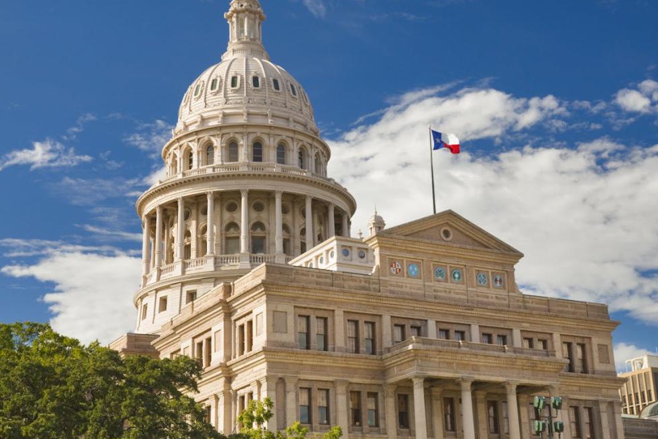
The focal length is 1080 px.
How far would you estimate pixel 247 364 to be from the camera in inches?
2596

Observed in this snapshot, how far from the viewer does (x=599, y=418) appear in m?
76.4

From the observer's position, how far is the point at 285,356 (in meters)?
64.6

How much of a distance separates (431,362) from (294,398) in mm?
8719

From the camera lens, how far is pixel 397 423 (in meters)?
67.2

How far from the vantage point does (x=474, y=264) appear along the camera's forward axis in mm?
73545

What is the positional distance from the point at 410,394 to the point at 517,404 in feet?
24.3

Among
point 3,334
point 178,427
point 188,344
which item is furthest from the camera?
point 188,344

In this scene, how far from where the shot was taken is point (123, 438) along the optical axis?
153ft

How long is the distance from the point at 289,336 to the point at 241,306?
15.3ft

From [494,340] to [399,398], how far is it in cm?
865

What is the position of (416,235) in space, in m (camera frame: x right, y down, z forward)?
(5.86, 1.04, 71.82)

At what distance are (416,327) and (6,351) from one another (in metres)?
25.7

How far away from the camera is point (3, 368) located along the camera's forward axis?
166ft

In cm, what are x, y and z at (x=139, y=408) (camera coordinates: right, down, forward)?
(-851, 851, 4866)

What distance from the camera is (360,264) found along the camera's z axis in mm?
72082

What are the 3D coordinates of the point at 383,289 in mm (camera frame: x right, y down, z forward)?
(3540, 4546, 69644)

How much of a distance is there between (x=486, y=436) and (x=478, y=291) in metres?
9.90

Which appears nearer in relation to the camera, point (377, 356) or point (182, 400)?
point (182, 400)

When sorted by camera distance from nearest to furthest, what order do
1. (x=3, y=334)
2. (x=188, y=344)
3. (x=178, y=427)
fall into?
(x=178, y=427), (x=3, y=334), (x=188, y=344)

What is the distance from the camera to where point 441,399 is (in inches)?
2709

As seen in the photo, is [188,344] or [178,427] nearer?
[178,427]
